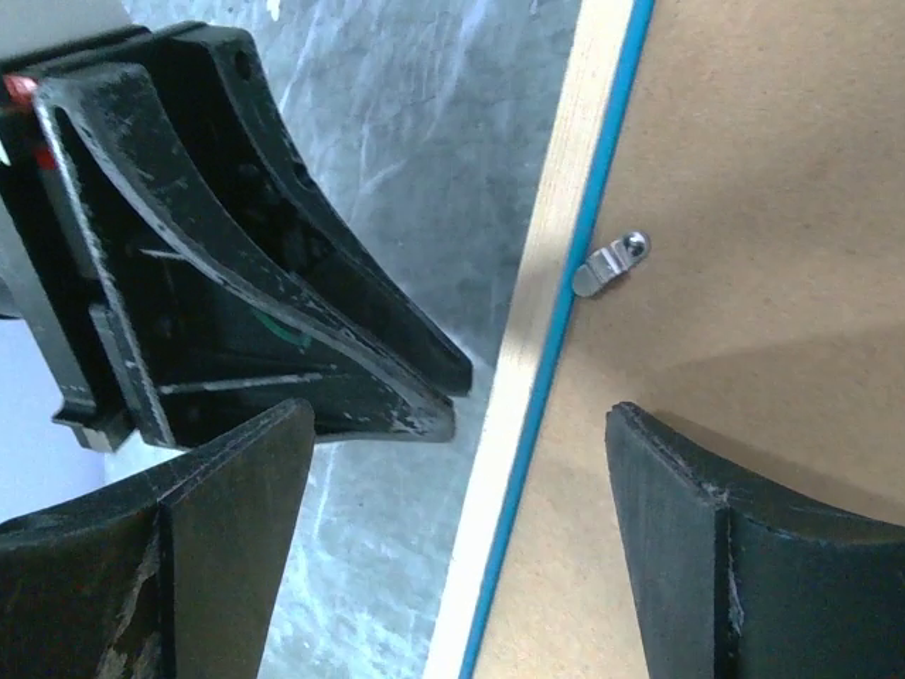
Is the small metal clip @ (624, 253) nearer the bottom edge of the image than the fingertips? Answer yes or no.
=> No.
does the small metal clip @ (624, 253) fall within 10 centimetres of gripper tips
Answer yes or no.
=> Yes.
